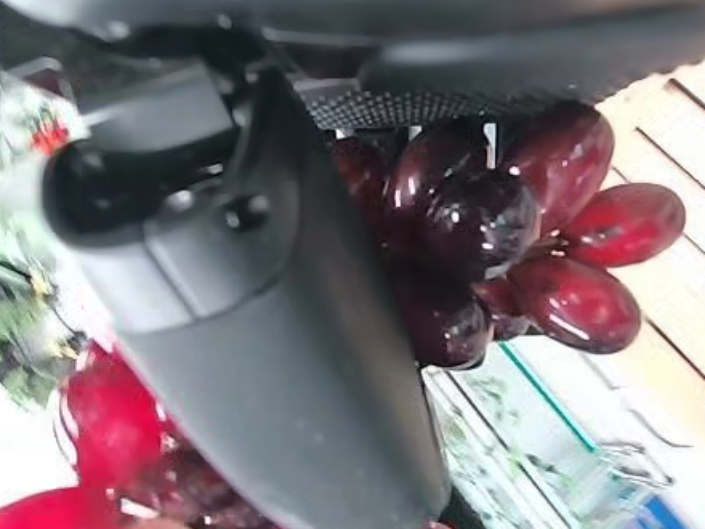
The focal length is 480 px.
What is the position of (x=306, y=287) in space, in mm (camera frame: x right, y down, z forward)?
(-6, 3, 60)

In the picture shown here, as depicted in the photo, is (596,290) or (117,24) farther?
(596,290)

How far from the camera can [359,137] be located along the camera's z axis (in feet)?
0.352

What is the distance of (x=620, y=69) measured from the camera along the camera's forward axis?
0.067 metres

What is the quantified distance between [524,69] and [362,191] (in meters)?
0.045

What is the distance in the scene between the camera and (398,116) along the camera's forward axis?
8.0 cm

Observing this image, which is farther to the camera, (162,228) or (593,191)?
(593,191)

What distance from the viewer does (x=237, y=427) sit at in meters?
0.068

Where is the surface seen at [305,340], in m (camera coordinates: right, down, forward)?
(-0.006, 0.010, 0.062)

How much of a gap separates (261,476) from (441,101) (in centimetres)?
6.2

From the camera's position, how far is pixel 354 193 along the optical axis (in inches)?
4.01

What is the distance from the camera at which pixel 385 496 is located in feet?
0.267

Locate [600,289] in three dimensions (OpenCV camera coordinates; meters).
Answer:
(0.053, 0.005, 0.100)

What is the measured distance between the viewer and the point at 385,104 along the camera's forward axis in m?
0.073

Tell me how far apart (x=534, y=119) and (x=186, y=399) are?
7.5 cm

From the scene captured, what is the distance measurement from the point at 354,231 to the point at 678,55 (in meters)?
0.049

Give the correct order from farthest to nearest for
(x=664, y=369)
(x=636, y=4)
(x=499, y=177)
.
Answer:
(x=664, y=369)
(x=499, y=177)
(x=636, y=4)

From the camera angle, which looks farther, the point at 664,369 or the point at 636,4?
the point at 664,369

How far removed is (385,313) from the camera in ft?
0.237

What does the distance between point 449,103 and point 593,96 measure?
0.027 meters

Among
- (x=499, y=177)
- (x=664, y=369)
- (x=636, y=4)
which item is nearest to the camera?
(x=636, y=4)

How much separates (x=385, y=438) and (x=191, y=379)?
31mm

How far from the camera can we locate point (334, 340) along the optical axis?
2.52 inches
